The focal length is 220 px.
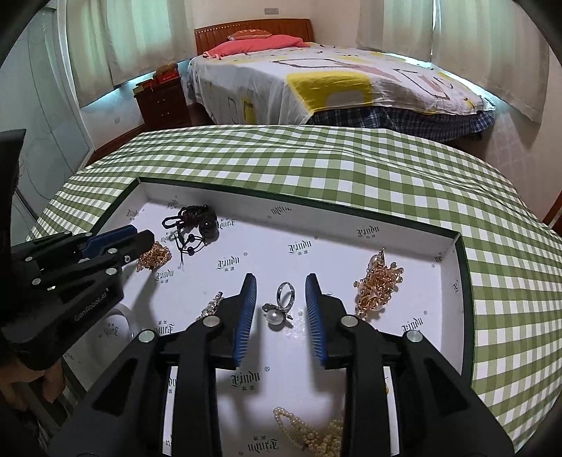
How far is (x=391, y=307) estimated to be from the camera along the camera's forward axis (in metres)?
0.134

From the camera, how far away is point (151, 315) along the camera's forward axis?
0.461 feet

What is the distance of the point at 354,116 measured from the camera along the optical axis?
44.9 cm

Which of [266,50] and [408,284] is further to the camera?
[266,50]

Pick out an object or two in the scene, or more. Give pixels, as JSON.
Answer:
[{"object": "pearl ring", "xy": [279, 308]}, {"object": "pearl strand", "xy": [309, 433]}]

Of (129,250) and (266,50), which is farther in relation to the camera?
(266,50)

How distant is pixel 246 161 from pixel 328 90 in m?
0.281

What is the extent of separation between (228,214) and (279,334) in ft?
0.380

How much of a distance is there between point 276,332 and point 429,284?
0.408 ft

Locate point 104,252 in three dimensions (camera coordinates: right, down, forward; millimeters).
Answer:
(-121, 18, 111)

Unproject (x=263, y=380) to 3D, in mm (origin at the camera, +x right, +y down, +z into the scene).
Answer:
(-11, 97, 110)

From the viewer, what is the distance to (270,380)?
110 mm

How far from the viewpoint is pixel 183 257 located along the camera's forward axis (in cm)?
17.6

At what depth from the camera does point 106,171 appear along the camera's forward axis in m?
0.321

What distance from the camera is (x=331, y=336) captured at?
7.2 centimetres

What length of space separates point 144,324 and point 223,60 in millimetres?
1482

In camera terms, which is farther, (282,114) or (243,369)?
(282,114)

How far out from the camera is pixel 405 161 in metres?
0.286
